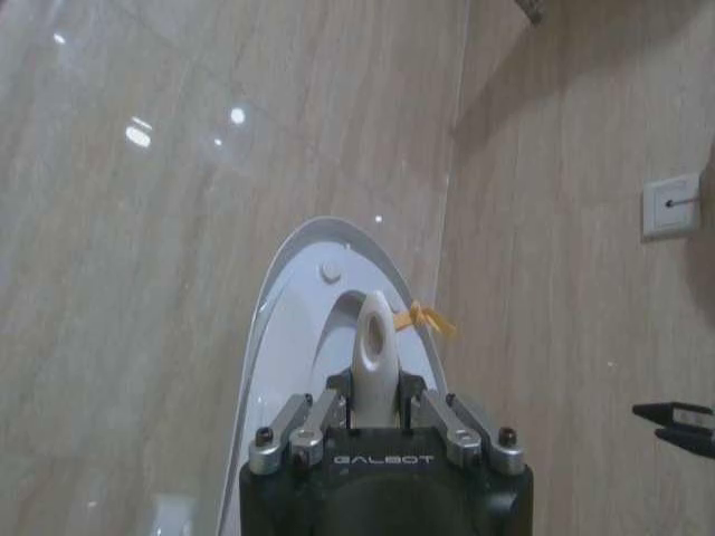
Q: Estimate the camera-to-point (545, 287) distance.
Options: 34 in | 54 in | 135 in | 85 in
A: 34 in
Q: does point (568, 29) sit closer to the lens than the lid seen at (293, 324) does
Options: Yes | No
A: No
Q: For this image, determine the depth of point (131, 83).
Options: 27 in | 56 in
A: 27 in
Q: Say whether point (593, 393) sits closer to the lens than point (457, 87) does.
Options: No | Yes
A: Yes
